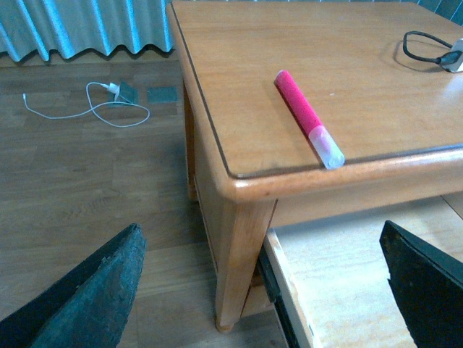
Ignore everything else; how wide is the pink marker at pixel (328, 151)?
~16 mm
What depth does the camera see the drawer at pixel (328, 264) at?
~392 mm
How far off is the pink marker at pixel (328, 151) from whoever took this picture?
~226 mm
